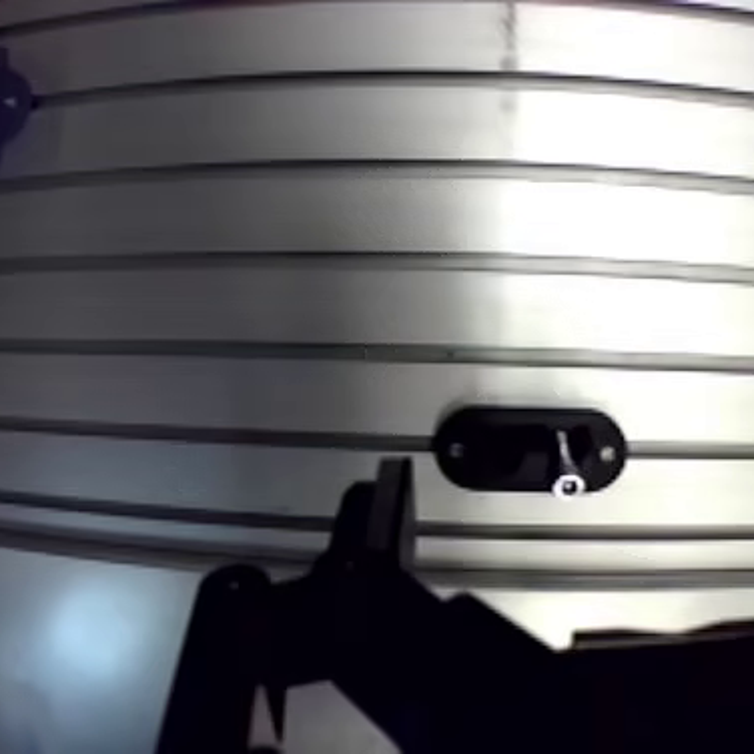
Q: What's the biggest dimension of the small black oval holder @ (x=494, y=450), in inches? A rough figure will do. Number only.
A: 4
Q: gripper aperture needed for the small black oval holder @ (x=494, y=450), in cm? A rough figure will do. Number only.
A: 5
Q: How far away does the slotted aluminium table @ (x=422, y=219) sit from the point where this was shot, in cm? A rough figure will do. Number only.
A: 40
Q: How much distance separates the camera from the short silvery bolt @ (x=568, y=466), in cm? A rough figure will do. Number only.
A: 38
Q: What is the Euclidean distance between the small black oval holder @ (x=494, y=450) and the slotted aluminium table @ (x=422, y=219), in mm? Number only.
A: 128
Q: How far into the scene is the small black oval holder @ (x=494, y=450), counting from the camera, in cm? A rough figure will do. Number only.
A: 41
